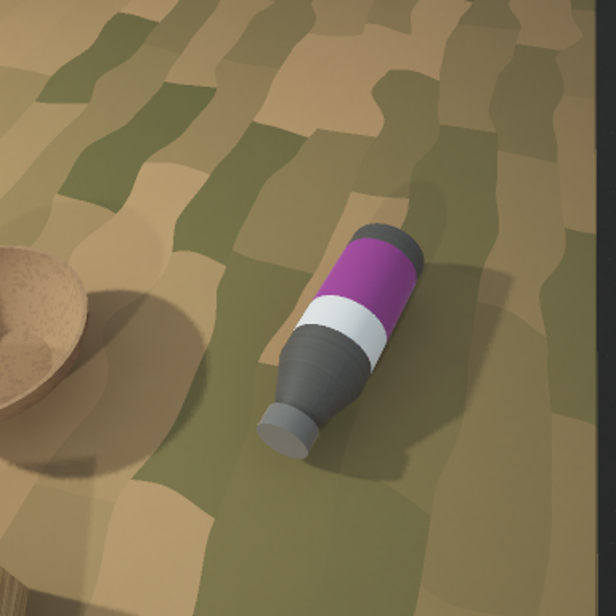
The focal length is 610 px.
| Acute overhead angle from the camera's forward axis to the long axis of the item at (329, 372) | 25 deg |
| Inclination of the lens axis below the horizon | 51 deg |
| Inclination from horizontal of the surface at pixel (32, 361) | 0 deg |
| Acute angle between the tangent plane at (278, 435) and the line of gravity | 1 deg |
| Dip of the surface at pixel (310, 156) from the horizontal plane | 0 deg |
